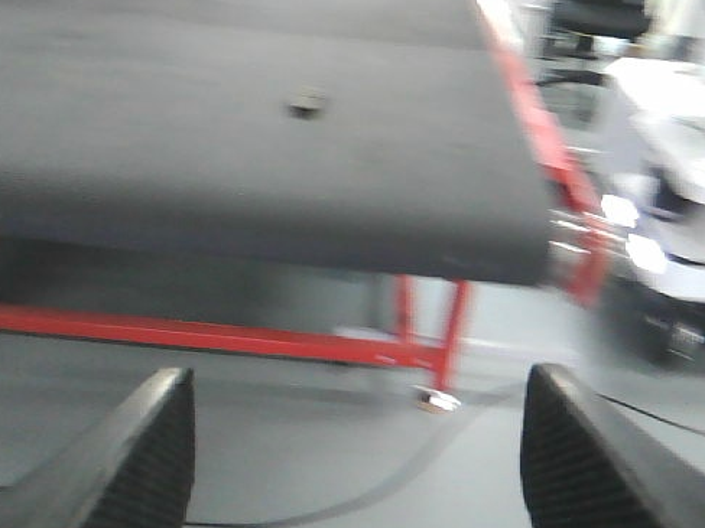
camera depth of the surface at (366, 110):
37.0 in
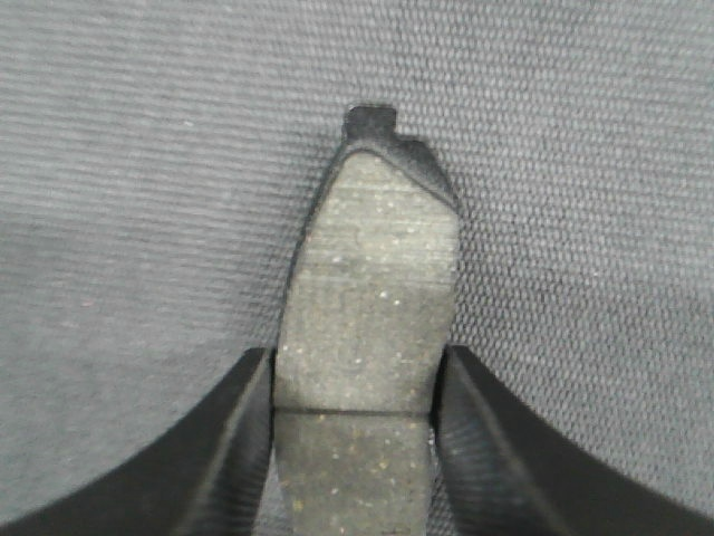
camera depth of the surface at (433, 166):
4.5 in
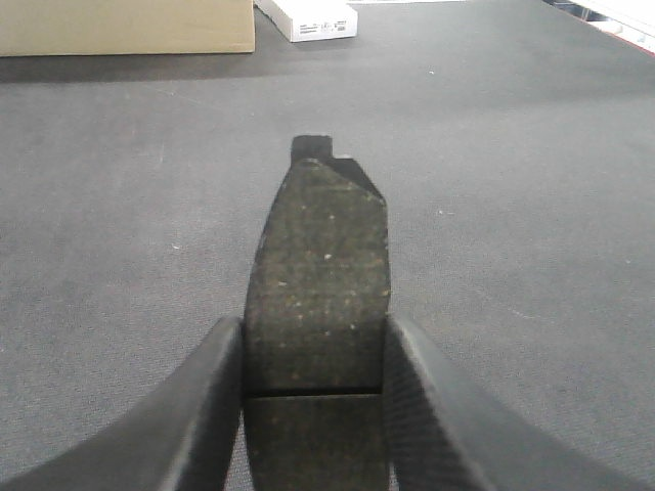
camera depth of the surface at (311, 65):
34.9 in
